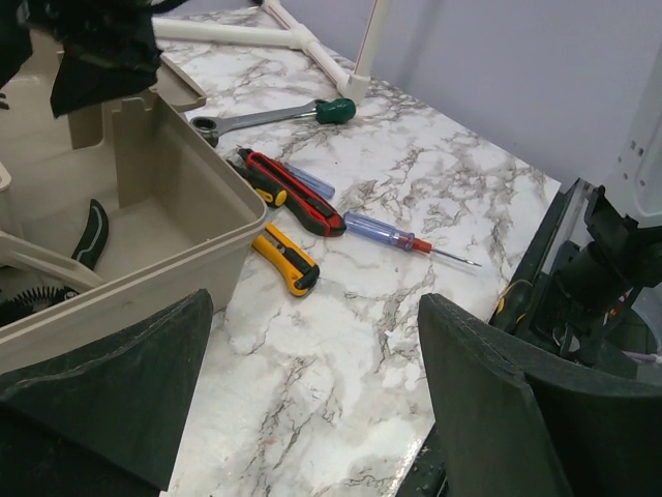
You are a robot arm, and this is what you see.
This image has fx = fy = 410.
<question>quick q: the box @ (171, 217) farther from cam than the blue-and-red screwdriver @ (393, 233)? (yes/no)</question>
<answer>no</answer>
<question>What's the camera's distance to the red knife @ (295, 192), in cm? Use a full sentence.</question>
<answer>The red knife @ (295, 192) appears at a camera distance of 44.7 cm.</answer>
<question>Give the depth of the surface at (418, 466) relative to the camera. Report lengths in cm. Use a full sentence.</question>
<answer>The surface at (418, 466) has a depth from the camera of 29.9 cm.</answer>
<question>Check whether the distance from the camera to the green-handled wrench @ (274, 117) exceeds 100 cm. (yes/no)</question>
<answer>no</answer>
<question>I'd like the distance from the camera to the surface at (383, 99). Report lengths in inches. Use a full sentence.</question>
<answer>From the viewpoint of this photo, the surface at (383, 99) is 28.1 in away.</answer>
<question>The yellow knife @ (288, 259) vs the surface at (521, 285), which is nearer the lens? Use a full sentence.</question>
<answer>Measured from the camera, the closer of the yellow knife @ (288, 259) and the surface at (521, 285) is the yellow knife @ (288, 259).</answer>
